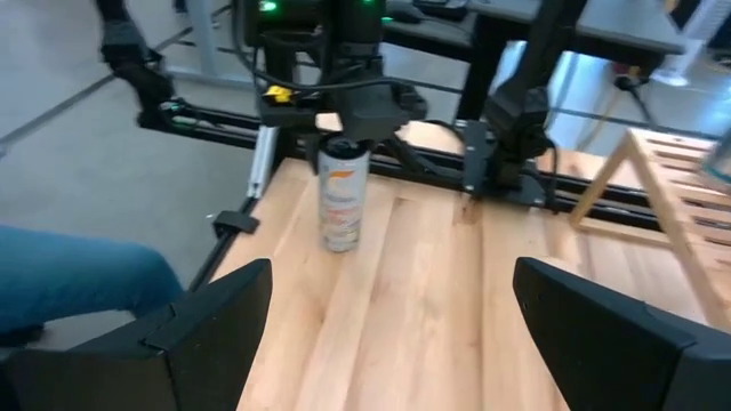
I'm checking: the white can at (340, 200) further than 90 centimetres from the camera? no
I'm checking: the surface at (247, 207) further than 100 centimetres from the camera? no
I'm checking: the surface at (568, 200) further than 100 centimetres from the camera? no
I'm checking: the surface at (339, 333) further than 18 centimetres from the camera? yes
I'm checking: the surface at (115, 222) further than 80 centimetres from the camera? yes
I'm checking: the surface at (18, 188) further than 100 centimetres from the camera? yes
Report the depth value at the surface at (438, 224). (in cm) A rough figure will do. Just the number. 55
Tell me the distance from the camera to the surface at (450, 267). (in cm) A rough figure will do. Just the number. 50
